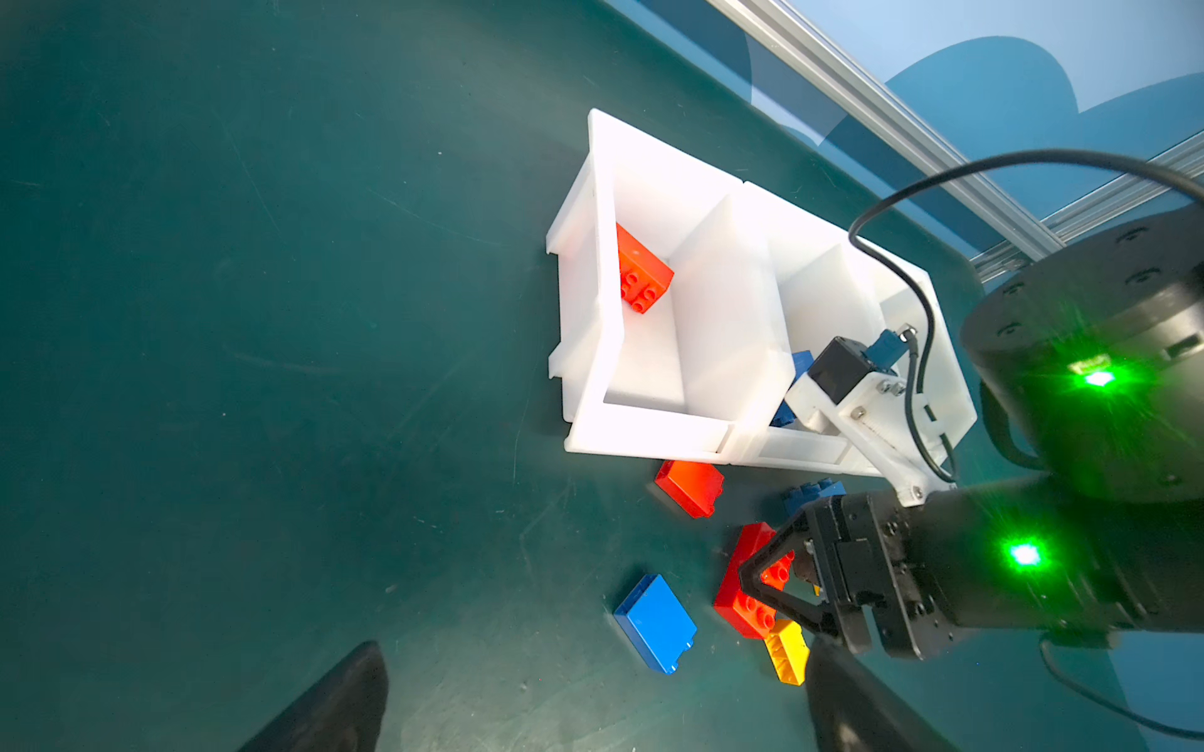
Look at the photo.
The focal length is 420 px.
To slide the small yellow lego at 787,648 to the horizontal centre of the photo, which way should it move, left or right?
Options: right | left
left

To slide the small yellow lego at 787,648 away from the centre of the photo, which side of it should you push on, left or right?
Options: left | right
left

